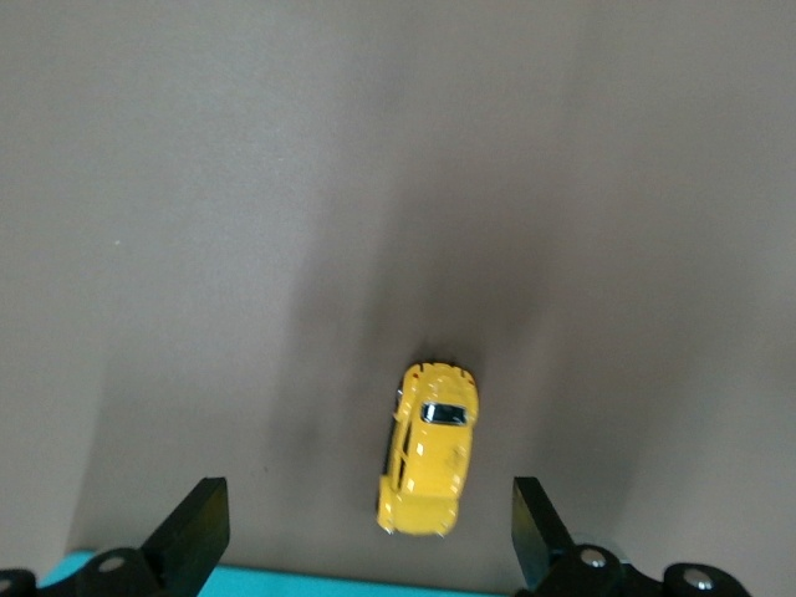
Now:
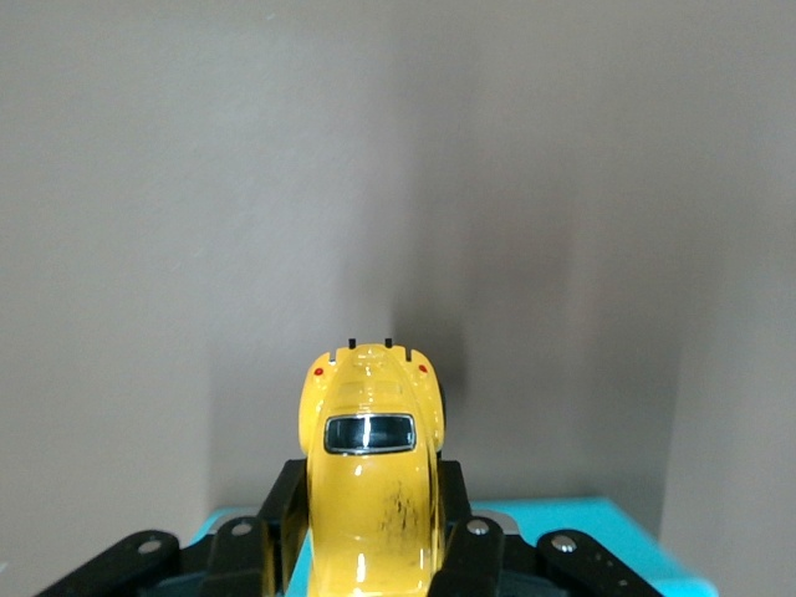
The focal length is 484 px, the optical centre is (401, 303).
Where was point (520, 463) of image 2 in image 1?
[447, 547]
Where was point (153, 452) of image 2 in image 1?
[8, 470]
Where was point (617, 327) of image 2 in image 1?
[582, 418]
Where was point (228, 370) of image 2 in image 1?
[126, 387]
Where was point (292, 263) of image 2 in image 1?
[231, 277]
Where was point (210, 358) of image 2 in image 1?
[106, 370]
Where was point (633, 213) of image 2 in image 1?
[625, 298]
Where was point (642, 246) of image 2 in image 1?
[626, 336]
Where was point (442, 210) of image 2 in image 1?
[418, 253]
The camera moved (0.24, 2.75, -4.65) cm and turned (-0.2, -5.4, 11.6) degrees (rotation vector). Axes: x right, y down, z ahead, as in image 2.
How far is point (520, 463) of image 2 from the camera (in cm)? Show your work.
Match in image 1: (447, 547)
Lens distortion: small
Without the rotation = (447, 547) rotated by (0.2, 5.4, -11.6) degrees = (542, 530)
Parallax in y = 530 - 463 = 67 px
Pixels from centre = 530 - 303 = 227 px
Depth = (focal length * move down - pixels from centre * move ahead) / parallax = (484 * 2.75 - 227 * (-4.65)) / 67 = (1331 - (-1055.55)) / 67 = 2386.55 / 67 = 35.6 cm
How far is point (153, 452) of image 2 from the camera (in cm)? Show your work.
Match in image 1: (8, 470)
Lens distortion: small
Without the rotation = (8, 470) rotated by (0.2, 5.4, -11.6) degrees = (116, 524)
Parallax in y = 524 - 452 = 72 px
Pixels from centre = 524 - 303 = 221 px
Depth = (focal length * move down - pixels from centre * move ahead) / parallax = (484 * 2.75 - 221 * (-4.65)) / 72 = (1331 - (-1027.65)) / 72 = 2358.65 / 72 = 32.8 cm
